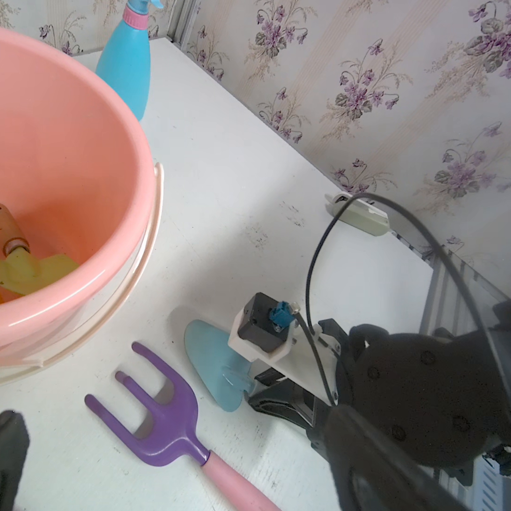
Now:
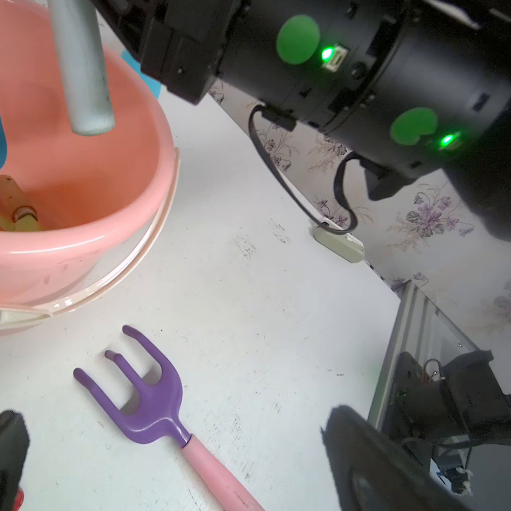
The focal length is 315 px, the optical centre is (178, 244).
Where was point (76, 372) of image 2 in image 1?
[87, 398]
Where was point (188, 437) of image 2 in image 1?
[207, 455]
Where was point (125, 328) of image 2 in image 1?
[134, 345]
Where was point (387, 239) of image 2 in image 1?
[414, 204]
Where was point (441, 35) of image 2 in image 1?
moved
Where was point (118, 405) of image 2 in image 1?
[132, 430]
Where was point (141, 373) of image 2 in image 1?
[152, 393]
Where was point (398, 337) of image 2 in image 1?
[432, 313]
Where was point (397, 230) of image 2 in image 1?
[425, 193]
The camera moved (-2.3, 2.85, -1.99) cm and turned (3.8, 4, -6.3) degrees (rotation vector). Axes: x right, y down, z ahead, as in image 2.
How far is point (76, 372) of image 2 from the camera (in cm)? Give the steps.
Match in image 1: (87, 398)
Lens distortion: small, but non-square pixels can throw off triangulation
Depth by eye ≈ 28.8 cm
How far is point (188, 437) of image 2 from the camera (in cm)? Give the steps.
Match in image 1: (207, 455)
Lens distortion: small, but non-square pixels can throw off triangulation
Depth by eye ≈ 28.7 cm
